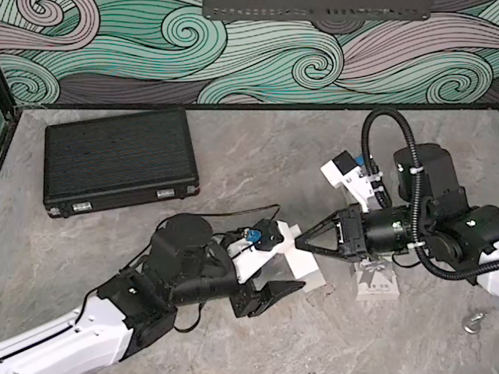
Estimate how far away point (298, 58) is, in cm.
119.1
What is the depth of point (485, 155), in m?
1.153
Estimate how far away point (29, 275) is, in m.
0.967
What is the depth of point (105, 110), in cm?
124.0
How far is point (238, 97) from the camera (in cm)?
126.0
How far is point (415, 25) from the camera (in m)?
1.126
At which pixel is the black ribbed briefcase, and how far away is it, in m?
(105, 162), 1.048 m
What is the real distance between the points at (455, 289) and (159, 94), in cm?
74.3
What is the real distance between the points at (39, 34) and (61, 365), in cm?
80.9
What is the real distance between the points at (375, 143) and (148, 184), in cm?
50.4
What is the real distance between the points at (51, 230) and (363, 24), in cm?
76.0
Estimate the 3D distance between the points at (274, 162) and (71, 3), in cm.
53.0
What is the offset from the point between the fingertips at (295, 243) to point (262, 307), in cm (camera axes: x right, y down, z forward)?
-4.9, 7.6, -4.2
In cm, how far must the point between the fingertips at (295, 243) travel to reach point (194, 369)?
29.6
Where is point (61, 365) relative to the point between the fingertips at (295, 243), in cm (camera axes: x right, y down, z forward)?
-25.0, 7.8, -22.7
